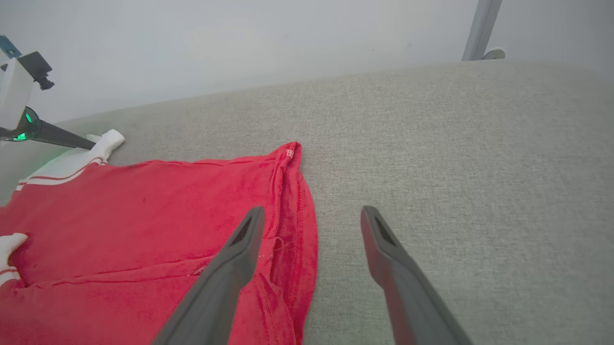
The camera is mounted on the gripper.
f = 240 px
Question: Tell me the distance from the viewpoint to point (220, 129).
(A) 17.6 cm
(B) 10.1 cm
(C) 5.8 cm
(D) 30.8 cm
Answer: D

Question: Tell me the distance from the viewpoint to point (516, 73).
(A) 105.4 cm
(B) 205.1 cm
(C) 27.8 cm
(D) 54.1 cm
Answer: C

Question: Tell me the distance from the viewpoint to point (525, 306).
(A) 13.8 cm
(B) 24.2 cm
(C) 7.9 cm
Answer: A

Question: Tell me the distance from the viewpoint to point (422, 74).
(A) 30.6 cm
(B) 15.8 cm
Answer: A

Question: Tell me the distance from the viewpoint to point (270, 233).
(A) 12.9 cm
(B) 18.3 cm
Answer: B

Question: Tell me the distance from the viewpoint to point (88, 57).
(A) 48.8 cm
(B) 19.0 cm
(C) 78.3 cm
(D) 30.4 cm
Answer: A

